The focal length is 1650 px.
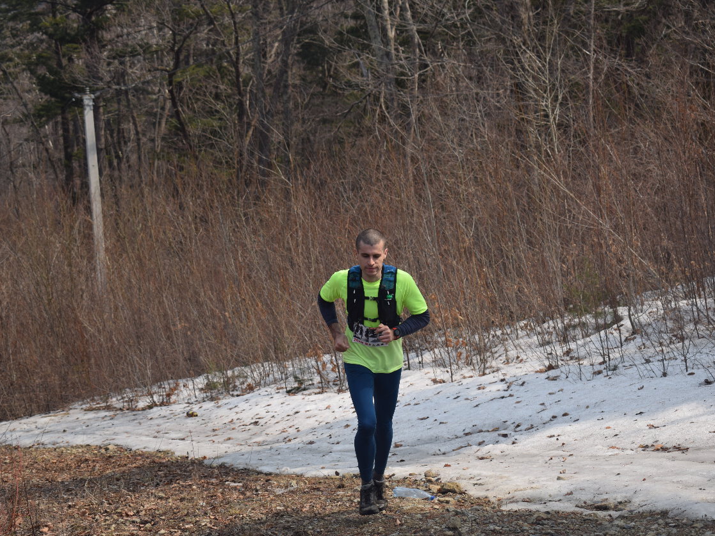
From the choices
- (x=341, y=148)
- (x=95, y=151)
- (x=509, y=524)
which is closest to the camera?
(x=509, y=524)

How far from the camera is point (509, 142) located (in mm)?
27121

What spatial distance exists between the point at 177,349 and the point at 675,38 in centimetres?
1085

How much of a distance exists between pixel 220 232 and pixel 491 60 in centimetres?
750

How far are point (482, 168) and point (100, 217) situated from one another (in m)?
8.56

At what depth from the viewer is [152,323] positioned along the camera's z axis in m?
28.3

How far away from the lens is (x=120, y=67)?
4806 cm

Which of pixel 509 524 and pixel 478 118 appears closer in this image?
pixel 509 524

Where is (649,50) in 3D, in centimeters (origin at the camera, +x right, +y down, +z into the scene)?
(507, -376, 2851)

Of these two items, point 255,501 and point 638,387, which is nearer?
point 255,501

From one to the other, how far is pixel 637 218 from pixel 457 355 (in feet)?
9.75

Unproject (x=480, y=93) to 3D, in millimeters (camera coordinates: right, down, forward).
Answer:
(2170, -3078, 28983)

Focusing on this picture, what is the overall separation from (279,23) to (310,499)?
36.2 m

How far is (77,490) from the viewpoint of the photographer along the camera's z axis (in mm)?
14638

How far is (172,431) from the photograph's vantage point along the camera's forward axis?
20911mm

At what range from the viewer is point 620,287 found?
21036 mm

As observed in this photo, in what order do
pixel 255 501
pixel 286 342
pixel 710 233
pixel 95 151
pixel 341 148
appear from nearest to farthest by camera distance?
pixel 255 501, pixel 710 233, pixel 286 342, pixel 95 151, pixel 341 148

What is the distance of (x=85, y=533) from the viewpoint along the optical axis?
1171 centimetres

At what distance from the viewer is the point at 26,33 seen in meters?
60.4

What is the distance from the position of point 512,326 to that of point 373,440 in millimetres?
11849

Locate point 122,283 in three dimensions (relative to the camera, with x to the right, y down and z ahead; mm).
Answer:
(-4537, 297, 31882)

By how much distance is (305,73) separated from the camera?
5999 cm

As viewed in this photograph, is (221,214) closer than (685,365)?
No
